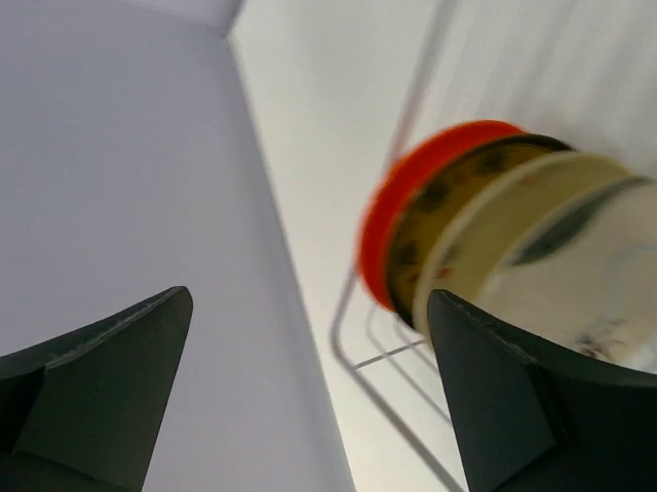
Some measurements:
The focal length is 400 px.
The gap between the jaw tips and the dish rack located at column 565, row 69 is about 27.5 cm.
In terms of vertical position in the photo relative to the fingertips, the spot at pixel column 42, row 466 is further down.
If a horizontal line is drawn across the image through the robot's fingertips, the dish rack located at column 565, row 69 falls above it.
